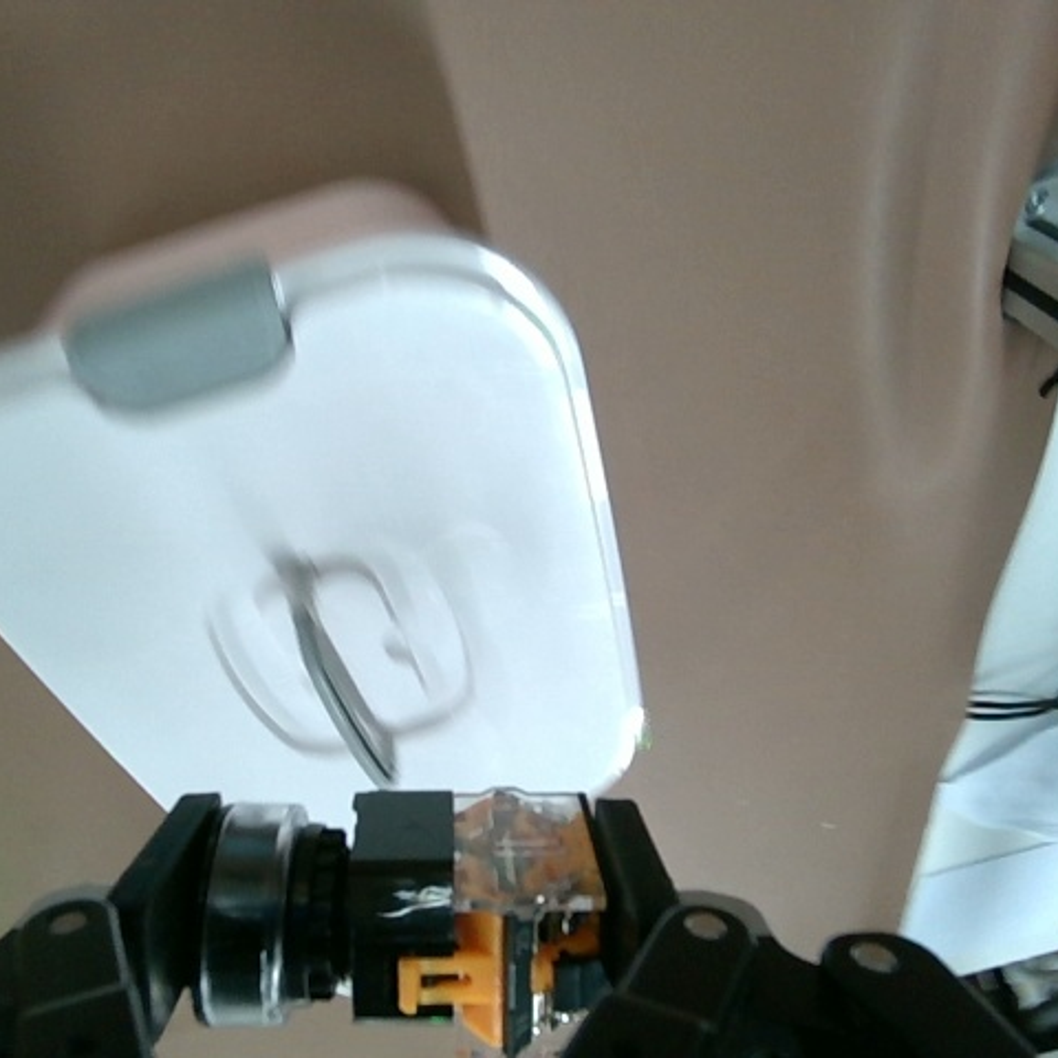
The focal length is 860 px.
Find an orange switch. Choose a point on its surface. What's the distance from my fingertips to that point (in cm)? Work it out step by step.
Where the fingertips would meet: at (407, 861), depth ~ 16.4 cm
Orange switch: at (477, 970), depth ~ 12.3 cm
Forward = object depth - fingertip depth = 12.3 - 16.4 = -4.1 cm
Right of the fingertips ~ 1.3 cm
Down from the fingertips ~ 0.1 cm
Distance = sqrt(forward**2 + right**2 + down**2) = sqrt((-4.1)**2 + 1.3**2 + 0.1**2) = 4.3 cm
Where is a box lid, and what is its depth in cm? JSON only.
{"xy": [258, 510], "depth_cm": 29.9}
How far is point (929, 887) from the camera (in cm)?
102.4
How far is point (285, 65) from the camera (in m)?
0.346
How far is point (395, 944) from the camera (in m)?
0.123
